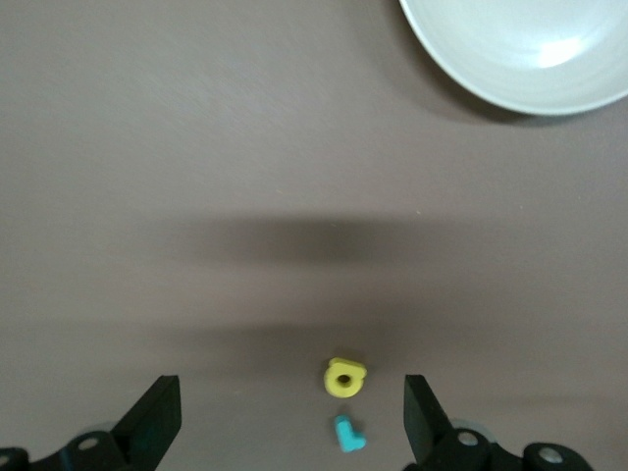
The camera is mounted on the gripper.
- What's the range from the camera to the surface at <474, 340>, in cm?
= 27.1
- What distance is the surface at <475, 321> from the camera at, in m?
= 0.267
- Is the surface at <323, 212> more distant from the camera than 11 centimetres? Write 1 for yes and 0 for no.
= 1
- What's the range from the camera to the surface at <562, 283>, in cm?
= 26.7
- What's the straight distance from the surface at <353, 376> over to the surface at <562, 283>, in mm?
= 162
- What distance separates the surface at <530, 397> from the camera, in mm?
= 283
